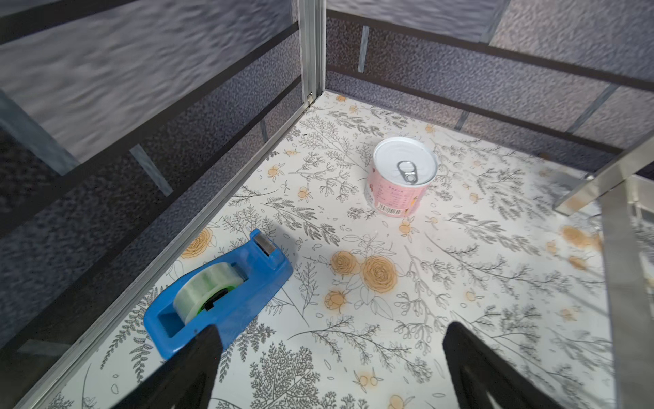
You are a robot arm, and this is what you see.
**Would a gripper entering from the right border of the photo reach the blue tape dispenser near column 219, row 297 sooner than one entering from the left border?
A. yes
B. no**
B

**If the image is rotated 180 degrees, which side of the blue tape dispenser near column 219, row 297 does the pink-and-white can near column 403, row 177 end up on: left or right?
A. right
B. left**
B

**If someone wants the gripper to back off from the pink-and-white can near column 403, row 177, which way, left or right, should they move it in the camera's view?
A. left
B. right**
A

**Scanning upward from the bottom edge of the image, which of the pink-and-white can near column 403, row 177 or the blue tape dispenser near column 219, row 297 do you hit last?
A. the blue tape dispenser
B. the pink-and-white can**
B

